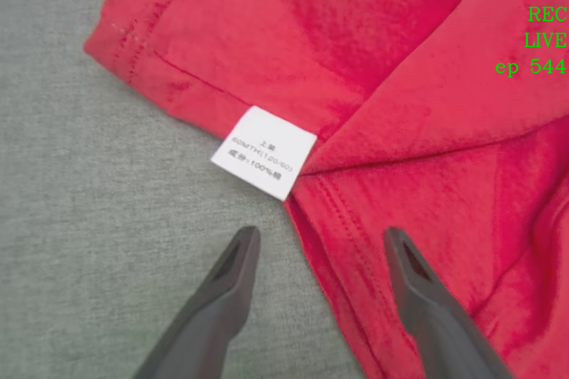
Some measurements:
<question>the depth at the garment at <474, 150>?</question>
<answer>135 mm.</answer>
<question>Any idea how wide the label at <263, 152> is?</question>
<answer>26 mm.</answer>
